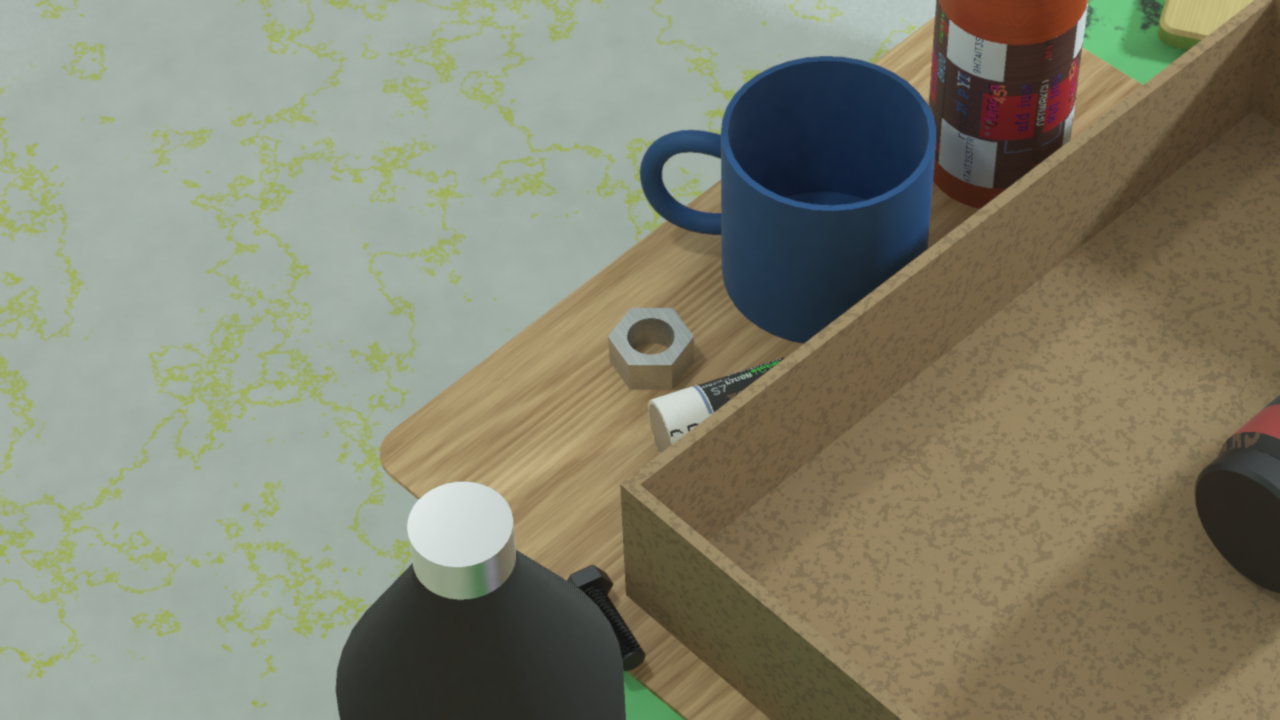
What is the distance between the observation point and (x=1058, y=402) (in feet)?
4.017

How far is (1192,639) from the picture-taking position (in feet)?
3.758

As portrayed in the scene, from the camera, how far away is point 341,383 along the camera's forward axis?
7.298ft

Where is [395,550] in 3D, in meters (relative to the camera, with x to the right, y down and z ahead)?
(-0.181, 0.141, 2.121)

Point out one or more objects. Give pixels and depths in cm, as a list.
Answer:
- mug (815, 159): 128.8 cm

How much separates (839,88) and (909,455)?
0.550 ft

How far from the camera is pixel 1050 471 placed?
120.1 centimetres

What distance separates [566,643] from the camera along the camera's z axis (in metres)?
0.846

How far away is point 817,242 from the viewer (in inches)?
47.27

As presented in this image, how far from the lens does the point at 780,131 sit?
1268 mm

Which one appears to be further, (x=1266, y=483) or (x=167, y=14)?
(x=167, y=14)

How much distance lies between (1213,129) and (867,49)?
114.6cm

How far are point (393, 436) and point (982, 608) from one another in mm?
263

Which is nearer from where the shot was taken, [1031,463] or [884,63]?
[1031,463]

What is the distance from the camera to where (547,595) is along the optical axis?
843mm

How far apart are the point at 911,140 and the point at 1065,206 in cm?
7.3

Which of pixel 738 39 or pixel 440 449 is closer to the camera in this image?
pixel 440 449

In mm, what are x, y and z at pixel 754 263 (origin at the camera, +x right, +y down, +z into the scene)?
(49, -41, 1230)
